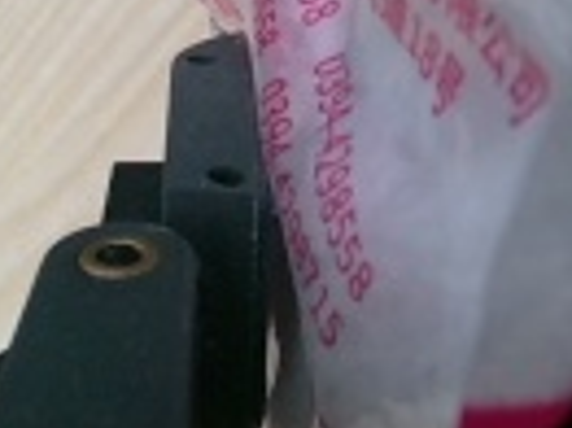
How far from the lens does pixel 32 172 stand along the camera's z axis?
0.730 feet

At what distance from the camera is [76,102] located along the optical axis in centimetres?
22.5

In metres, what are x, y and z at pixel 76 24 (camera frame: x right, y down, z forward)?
(-0.054, -0.049, 0.237)

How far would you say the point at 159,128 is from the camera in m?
0.209

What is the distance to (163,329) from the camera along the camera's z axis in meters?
0.068

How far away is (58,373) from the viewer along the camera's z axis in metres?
0.063

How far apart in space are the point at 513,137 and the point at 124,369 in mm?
29

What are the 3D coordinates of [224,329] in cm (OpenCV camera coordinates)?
(-0.6, 1.0, 8.5)

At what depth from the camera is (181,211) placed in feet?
0.284

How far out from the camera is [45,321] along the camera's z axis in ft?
0.223

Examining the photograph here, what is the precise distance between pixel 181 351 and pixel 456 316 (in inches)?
0.73

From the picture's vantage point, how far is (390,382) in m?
0.069

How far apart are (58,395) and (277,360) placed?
1.06 inches

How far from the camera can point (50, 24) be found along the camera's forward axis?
0.242 metres

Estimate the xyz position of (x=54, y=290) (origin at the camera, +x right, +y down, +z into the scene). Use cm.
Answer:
(-1.7, 0.6, 7.1)

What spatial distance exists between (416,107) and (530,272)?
12 millimetres
